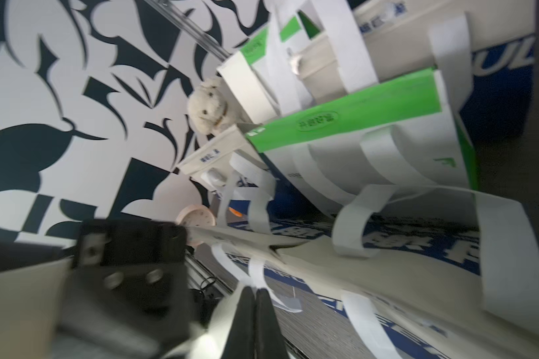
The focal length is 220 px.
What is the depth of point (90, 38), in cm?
63.5
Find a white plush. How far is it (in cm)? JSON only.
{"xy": [213, 113], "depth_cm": 67.4}
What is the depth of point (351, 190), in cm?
25.5
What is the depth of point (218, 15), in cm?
72.2
